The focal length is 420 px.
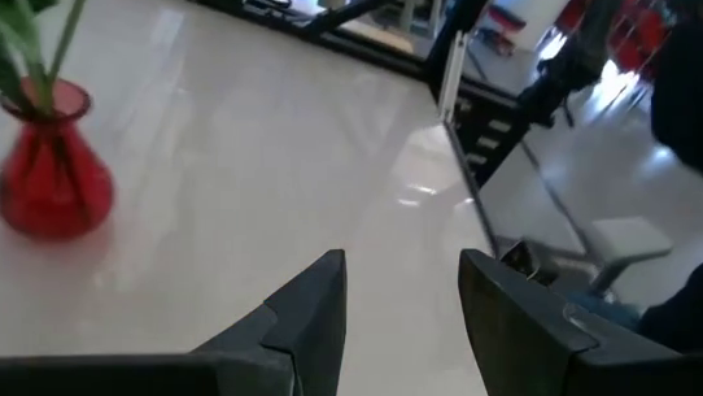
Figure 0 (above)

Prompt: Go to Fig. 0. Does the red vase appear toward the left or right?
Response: Left

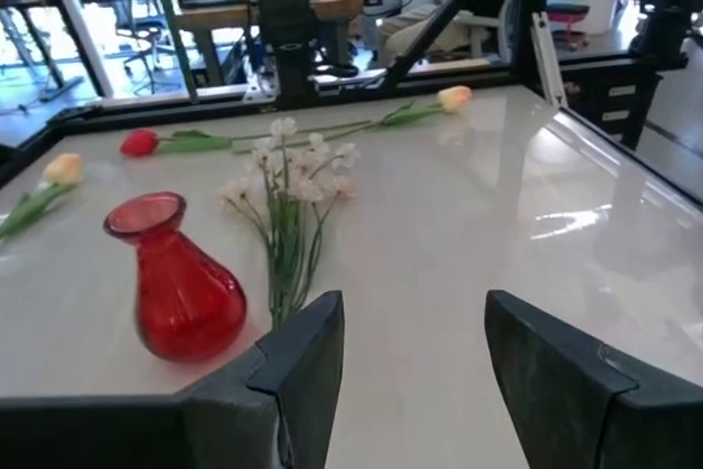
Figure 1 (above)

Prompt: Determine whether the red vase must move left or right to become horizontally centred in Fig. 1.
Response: Right

